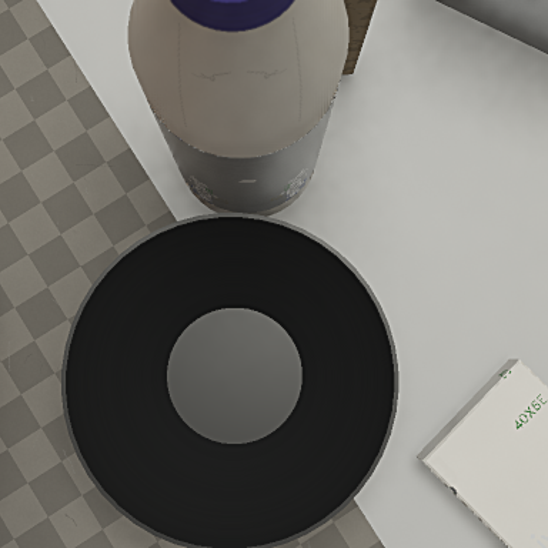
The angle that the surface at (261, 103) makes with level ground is 66 deg.
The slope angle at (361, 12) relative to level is 90 deg.
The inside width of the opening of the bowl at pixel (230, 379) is 4.1 inches.
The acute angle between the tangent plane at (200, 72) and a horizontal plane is 67 deg.
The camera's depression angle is 84 deg.
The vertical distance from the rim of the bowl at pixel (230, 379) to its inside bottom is 1.5 inches.
